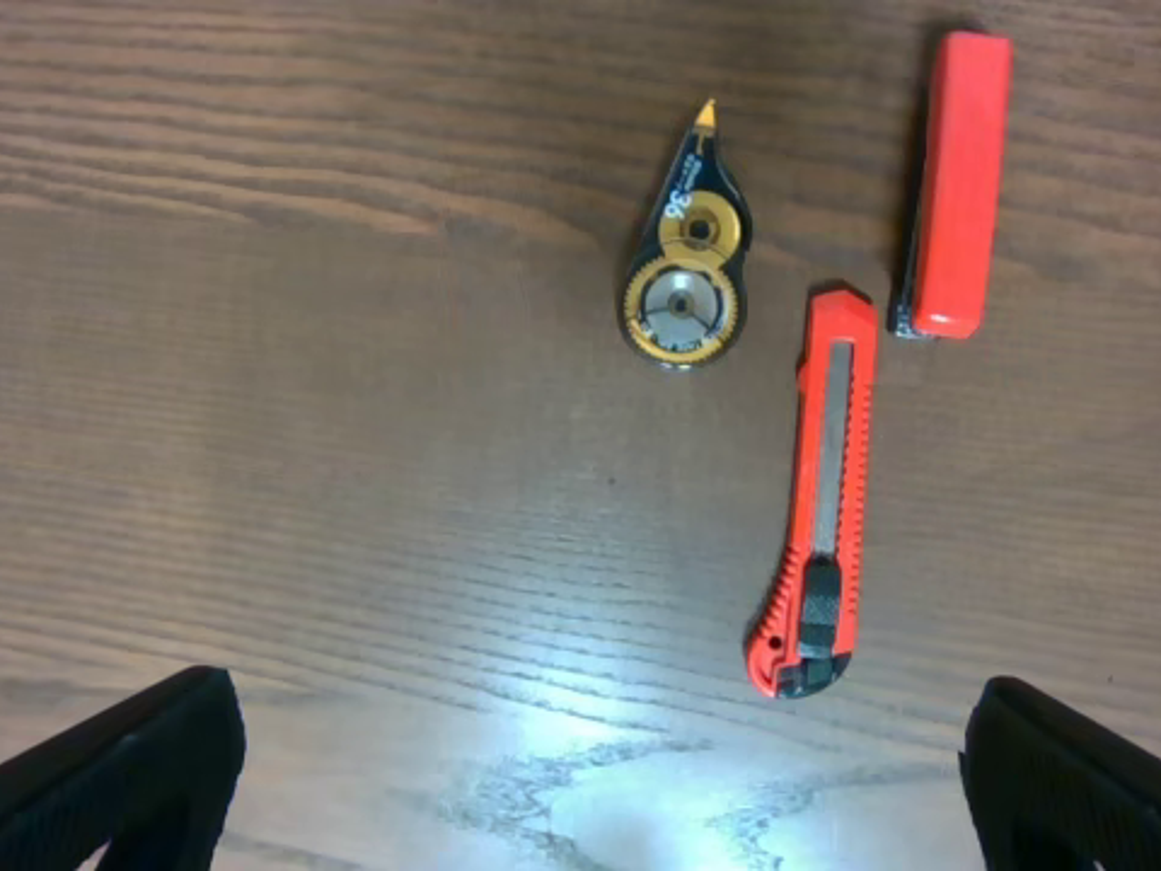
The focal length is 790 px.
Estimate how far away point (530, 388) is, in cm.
30.0
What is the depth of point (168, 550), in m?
0.31
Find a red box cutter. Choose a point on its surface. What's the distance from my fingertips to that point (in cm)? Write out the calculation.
Where the fingertips would meet: pixel (591, 715), depth ≈ 9.5 cm
Red box cutter: pixel (804, 630), depth ≈ 28.2 cm
Ahead = object depth - fingertip depth = 28.2 - 9.5 = 18.7 cm
Right of the fingertips ≈ 7.5 cm
Down from the fingertips ≈ 3.6 cm
Total distance = √(ahead² + right² + down²) = √(18.7² + 7.5² + 3.6²) = 20.5 cm
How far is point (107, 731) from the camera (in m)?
0.07
